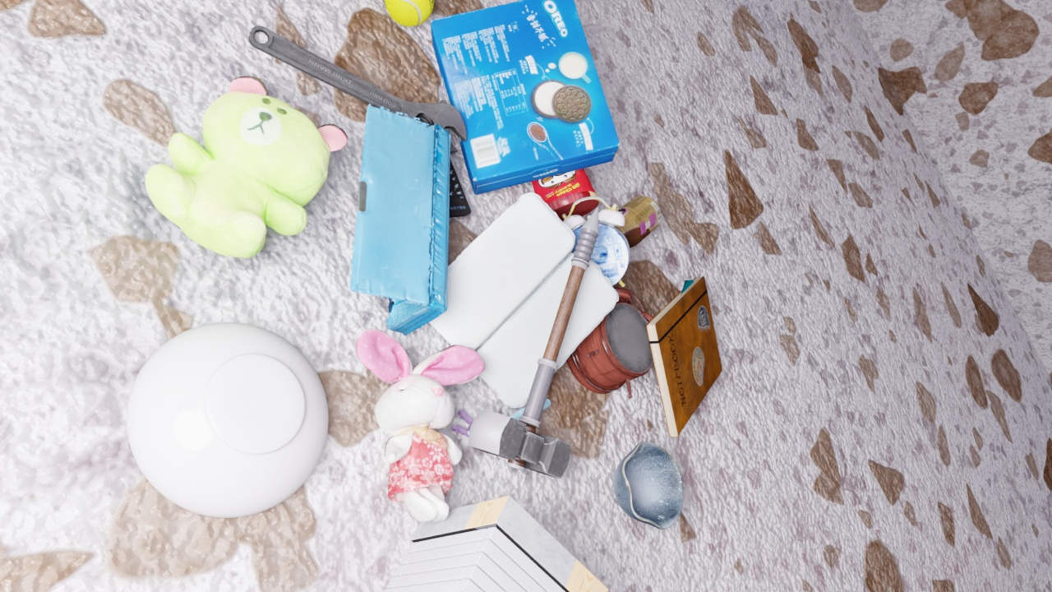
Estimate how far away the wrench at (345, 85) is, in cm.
89.1
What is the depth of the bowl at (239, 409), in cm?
66.4
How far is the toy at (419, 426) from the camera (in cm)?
76.8
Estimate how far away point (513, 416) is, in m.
0.88
